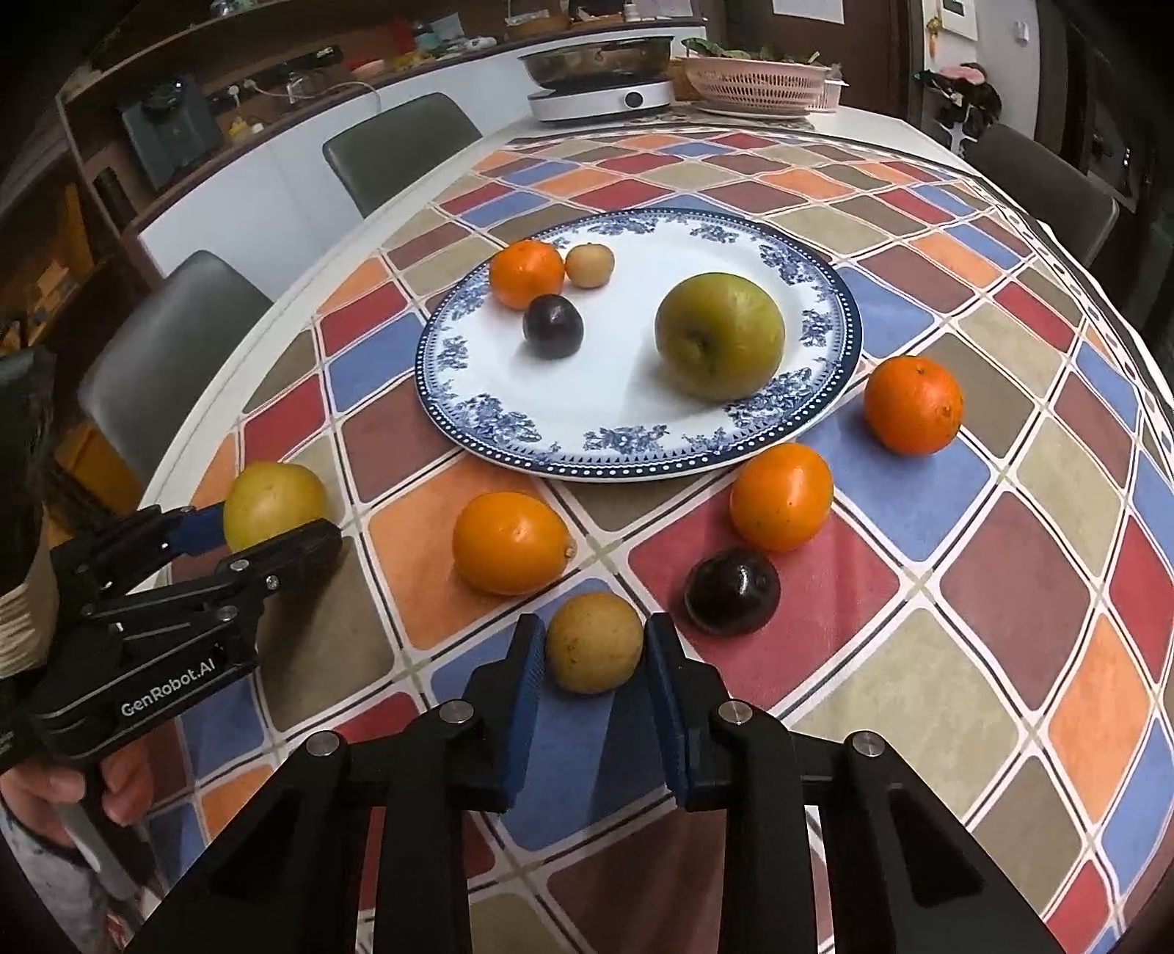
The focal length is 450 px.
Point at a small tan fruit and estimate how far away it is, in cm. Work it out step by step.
Location: (596, 630)
Opposite edges: (594, 592), (594, 693)
Apparent span = 693 - 592 = 101 px
Actual span ~ 2.7 cm
Distance from the camera = focal length * actual span / apparent span = 450 * 2.7 / 101 = 12.0 cm
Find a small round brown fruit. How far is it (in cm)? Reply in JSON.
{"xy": [588, 263], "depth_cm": 20.8}
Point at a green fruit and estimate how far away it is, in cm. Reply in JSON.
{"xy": [719, 329], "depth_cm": 14.0}
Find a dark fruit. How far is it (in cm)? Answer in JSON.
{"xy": [731, 591], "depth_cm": 11.4}
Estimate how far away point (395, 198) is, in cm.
47.1
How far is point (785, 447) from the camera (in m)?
0.129
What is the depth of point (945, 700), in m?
0.100
